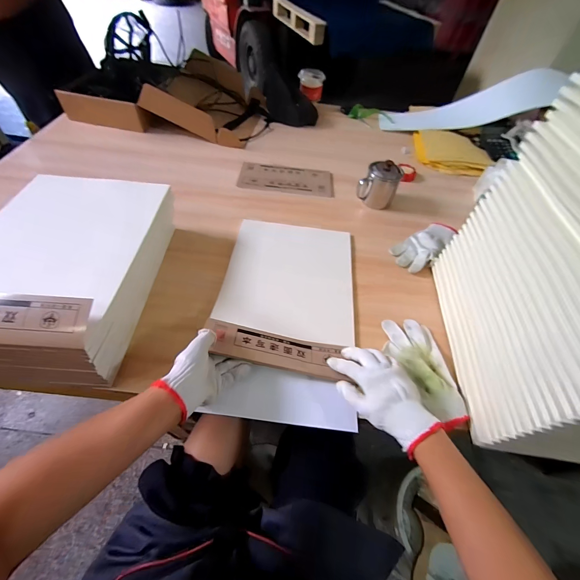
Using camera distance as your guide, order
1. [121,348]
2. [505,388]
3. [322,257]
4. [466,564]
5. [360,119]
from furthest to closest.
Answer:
[360,119], [322,257], [121,348], [505,388], [466,564]

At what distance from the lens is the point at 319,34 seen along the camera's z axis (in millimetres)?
1907

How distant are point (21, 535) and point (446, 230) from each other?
841 mm

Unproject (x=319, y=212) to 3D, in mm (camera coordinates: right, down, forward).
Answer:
(78, -201, 753)

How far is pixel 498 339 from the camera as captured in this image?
432 millimetres

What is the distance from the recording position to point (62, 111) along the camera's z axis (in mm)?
933

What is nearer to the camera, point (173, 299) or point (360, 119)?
point (173, 299)

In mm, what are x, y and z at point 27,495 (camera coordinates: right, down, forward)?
(-234, 183, 257)

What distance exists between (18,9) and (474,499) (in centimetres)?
146.0

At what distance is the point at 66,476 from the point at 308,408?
0.994ft

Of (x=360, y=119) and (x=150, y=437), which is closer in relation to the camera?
(x=150, y=437)

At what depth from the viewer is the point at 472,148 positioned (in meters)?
0.974

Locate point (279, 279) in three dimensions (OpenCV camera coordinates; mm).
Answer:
(-23, -23, 605)

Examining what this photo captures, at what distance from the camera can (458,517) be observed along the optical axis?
0.317 m

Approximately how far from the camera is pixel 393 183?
738mm

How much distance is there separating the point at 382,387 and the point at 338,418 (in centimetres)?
9.5

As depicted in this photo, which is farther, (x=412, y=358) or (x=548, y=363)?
(x=412, y=358)

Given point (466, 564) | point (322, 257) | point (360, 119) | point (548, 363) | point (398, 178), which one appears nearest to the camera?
point (466, 564)

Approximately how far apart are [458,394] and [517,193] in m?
0.324

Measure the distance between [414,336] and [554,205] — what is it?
276mm

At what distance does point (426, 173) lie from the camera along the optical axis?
905mm

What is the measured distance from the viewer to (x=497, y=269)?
0.459 meters

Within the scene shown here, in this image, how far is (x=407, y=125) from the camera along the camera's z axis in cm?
106.9
